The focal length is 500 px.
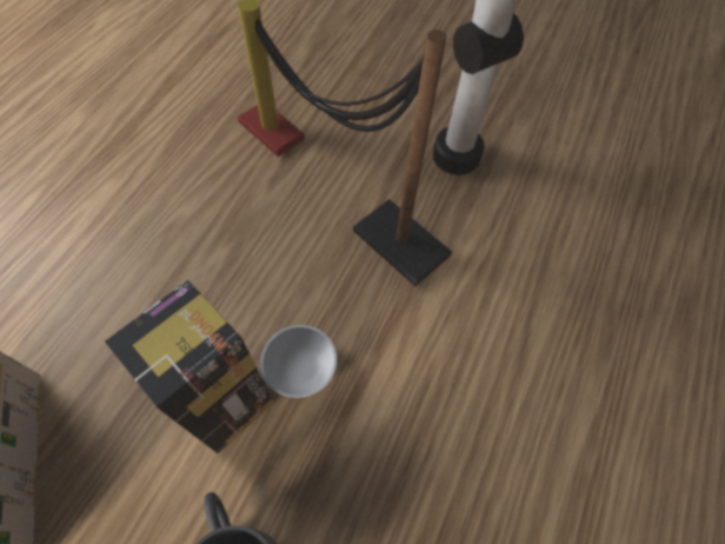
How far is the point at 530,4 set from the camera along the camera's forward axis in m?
0.932

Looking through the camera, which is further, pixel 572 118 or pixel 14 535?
pixel 572 118

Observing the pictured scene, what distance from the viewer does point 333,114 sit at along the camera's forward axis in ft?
1.915

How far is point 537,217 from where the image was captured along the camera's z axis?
0.696 metres

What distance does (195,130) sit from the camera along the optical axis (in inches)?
29.86

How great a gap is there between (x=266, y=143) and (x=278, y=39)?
0.824 ft

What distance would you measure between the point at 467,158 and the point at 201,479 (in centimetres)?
51.8

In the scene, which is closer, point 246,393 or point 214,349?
point 214,349

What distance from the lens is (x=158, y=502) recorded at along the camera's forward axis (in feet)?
1.675

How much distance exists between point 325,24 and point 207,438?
72.9 cm

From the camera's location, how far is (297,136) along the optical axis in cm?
73.8

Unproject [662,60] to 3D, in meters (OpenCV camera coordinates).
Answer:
(0.512, -0.362, 0.863)

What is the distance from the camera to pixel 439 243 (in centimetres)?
65.3

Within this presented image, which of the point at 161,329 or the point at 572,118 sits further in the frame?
the point at 572,118

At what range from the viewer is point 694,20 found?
919mm

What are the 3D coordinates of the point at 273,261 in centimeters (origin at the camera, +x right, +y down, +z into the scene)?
(-11.5, -1.3, 65.0)

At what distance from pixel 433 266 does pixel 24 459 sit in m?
0.491
